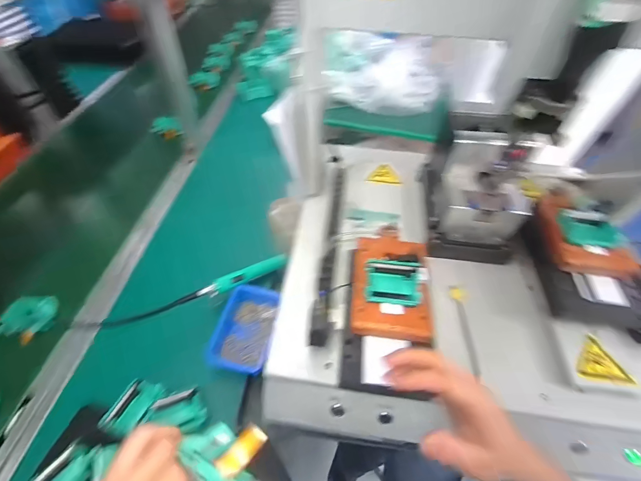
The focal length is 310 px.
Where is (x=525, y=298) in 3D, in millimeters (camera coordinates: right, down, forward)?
(326, 93, 495)

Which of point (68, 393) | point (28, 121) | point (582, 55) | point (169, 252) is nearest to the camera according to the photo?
point (582, 55)

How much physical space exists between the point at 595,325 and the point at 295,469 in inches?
40.09

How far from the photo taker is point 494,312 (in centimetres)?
49.6

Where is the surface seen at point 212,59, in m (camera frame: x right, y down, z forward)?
(-0.446, -0.748, 1.282)

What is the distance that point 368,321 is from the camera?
1.280ft

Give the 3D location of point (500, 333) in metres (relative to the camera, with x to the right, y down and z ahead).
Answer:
(0.271, 0.140, 0.468)

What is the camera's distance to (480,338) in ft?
1.550

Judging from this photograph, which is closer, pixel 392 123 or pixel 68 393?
pixel 68 393

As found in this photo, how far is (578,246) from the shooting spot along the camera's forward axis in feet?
1.535

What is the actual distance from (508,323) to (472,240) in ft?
0.459

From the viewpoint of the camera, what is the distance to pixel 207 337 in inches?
21.47

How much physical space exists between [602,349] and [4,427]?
91.3 cm

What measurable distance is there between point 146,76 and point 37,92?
311mm

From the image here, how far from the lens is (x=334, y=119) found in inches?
43.76

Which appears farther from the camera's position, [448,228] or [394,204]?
[394,204]

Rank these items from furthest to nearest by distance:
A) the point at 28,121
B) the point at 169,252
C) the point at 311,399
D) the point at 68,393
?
1. the point at 28,121
2. the point at 169,252
3. the point at 68,393
4. the point at 311,399

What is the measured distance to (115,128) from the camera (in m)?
0.986

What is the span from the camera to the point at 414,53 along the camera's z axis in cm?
105.8

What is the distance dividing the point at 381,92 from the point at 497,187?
0.784 metres

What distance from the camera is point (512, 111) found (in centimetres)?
39.9

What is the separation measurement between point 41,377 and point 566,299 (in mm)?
857

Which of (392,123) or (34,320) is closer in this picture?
(34,320)
